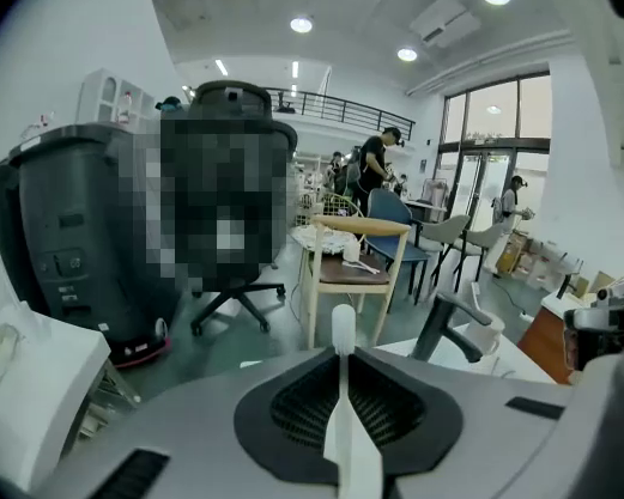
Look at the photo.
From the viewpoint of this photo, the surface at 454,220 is 1.115m away.
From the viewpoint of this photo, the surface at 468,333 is 0.322m away.
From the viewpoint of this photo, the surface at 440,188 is 4.083m away.
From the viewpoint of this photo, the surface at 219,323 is 0.992m away.
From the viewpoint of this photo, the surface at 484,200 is 3.066m away.
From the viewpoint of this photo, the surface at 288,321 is 1.062m away.
